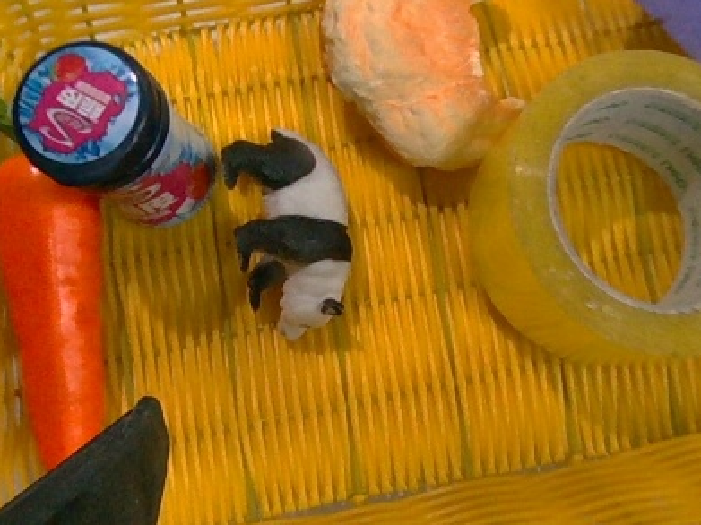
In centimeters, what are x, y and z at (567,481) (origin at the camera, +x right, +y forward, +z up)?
(8.1, 26.2, -8.2)

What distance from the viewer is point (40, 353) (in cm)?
27.2

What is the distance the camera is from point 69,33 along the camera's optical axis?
12.30 inches

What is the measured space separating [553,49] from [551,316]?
0.139m

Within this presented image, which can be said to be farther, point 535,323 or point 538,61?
point 538,61

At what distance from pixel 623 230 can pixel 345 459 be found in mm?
149

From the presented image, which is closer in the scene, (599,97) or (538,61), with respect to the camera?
(599,97)

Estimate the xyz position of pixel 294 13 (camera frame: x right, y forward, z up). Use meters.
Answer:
(-0.025, 0.325, 0.112)

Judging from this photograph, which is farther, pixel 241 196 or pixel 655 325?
pixel 241 196

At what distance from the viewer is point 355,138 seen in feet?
1.029

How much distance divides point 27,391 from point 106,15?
0.159 m

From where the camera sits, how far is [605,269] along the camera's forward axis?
0.295m

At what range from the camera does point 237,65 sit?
320 mm

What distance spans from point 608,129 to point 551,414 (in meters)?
0.115

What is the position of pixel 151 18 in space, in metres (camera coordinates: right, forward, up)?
(-0.086, 0.316, 0.106)

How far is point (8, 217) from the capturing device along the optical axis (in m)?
0.272

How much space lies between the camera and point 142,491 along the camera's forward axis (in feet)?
0.301

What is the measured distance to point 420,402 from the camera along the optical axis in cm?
28.4

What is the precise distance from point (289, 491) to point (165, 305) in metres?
0.091

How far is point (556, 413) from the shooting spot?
280mm

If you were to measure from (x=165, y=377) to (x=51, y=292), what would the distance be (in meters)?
0.055
